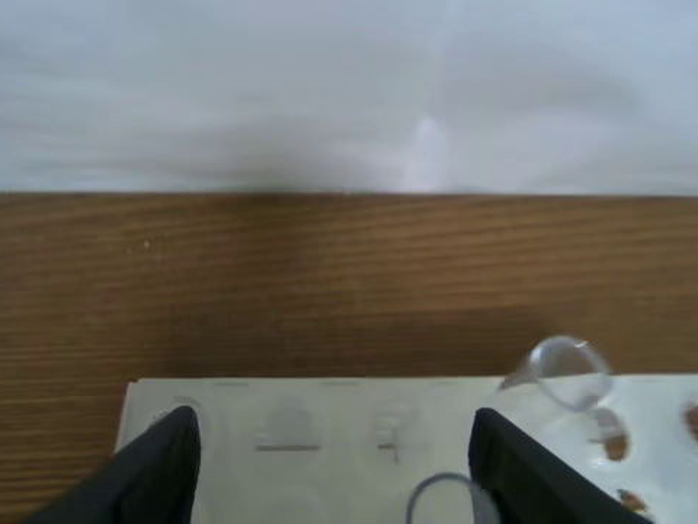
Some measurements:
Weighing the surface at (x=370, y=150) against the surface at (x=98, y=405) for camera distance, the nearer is the surface at (x=98, y=405).
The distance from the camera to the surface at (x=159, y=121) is 24.0 cm.
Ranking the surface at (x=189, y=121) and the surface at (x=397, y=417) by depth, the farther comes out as the surface at (x=189, y=121).
